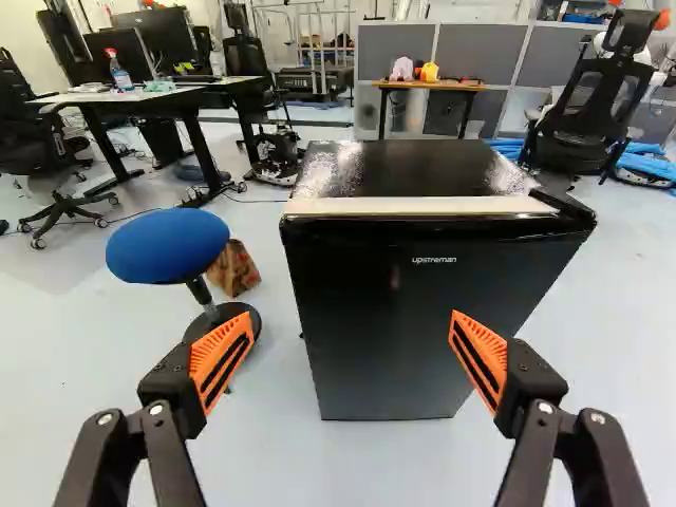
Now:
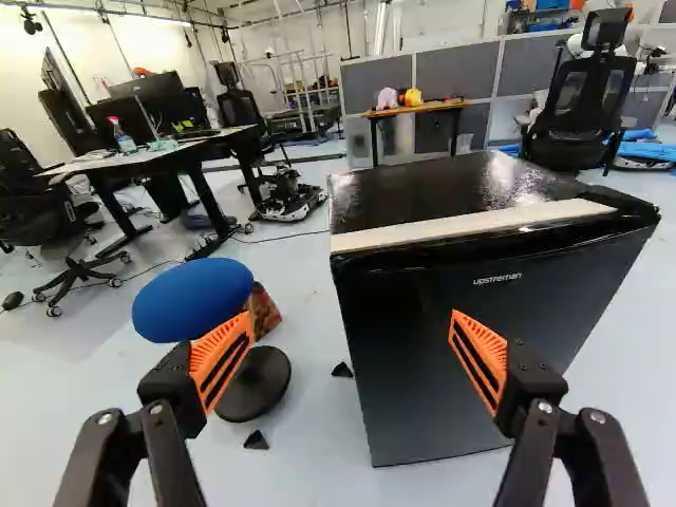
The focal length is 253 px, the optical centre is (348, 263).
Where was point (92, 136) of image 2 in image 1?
[89, 67]
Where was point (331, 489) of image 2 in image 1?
[282, 434]
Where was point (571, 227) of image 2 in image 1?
[514, 222]
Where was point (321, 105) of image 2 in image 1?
[336, 65]
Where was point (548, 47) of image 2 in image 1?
[573, 40]
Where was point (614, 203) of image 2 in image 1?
[557, 205]
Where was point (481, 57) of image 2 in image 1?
[505, 40]
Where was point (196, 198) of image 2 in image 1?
[191, 147]
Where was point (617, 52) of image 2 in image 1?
[636, 58]
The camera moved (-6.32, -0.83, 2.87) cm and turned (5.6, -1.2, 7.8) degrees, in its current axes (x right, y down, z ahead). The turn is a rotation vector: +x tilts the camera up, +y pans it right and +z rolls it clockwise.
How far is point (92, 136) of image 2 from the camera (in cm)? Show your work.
Match in image 1: (89, 67)
Lens distortion: too large to triangulate
Depth: about 320.6 cm
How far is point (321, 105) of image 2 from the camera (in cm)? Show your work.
Match in image 1: (336, 65)
Lens distortion: small
With the camera's turn undone = (336, 65) rotated by (-5.6, 1.2, -7.8) degrees = (319, 105)
Shift in x = 319 - 321 = -2 px, too small to triangulate
Depth: about 503.5 cm
